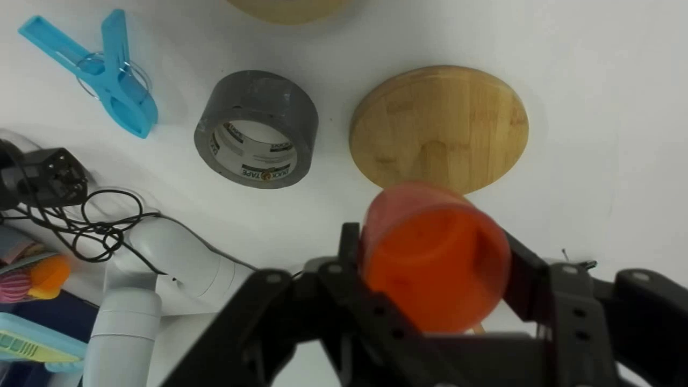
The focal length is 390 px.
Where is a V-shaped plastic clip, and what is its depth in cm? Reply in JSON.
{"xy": [121, 92], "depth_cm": 33.3}
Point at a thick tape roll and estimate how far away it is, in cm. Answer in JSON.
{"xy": [265, 97], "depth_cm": 30.4}
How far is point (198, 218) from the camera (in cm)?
52.6
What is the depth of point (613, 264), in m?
0.531
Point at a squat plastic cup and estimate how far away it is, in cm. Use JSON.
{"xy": [436, 264], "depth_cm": 17.2}
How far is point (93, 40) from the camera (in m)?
0.323
